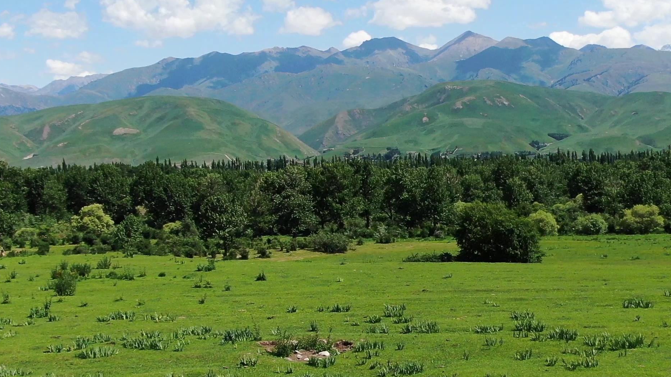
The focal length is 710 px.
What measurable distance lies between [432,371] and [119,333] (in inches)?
783

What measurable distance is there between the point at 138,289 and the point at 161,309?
38.2 feet

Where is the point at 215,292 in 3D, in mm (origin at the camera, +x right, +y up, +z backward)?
(-9426, -8417, -56878)

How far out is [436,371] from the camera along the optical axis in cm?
2918

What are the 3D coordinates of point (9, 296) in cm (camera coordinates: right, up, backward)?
(-2513, -851, -5629)

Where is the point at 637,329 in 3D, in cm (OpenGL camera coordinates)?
(1596, -752, -3654)

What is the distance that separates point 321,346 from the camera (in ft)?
115

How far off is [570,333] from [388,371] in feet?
37.6

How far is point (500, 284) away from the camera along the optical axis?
59.1 metres

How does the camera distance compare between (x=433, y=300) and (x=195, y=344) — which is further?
(x=433, y=300)

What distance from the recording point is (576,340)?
34.1 metres

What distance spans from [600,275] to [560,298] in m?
15.2

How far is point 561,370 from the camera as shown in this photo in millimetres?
28247

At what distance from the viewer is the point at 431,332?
38.5 meters

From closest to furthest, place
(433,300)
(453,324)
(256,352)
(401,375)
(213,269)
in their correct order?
(401,375)
(256,352)
(453,324)
(433,300)
(213,269)

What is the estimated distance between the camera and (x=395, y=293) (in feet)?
181

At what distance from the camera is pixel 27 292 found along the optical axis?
2324 inches

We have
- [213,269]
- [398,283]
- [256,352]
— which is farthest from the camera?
[213,269]

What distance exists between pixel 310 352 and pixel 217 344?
17.8 feet

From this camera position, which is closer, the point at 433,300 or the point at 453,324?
the point at 453,324

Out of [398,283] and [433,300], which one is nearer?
[433,300]

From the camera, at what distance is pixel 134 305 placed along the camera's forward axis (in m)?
51.1

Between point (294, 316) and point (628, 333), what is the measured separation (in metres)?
20.3
